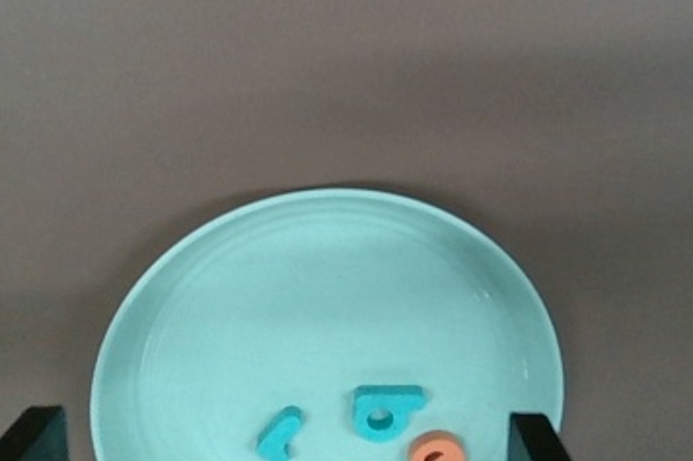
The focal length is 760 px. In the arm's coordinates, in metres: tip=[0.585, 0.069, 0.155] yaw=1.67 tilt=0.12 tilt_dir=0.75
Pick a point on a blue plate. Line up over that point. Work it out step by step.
Blue plate: pixel (310, 296)
Where the gripper would land: (287, 223)
Error right in the image ≈ 0.009 m
Error up in the image ≈ -0.035 m
Image right, in the arm's axes = (cos(yaw), sin(yaw)) = (cos(1.67), sin(1.67)) = (-0.099, 0.995)
Image up, in the arm's axes = (-sin(yaw), cos(yaw)) = (-0.995, -0.099)
Move = error right × image right + error up × image up = 0.009 × (-0.099, 0.995) + (-0.035) × (-0.995, -0.099) = (0.034, 0.012) m
Goal = tip + move = (0.585, 0.069) + (0.034, 0.012) = (0.619, 0.081) m
Length of the move = √(0.034² + 0.012²) = 0.036 m
Lined up before moving (within 0.02 m)? 0.036 ≥ 0.02, so no
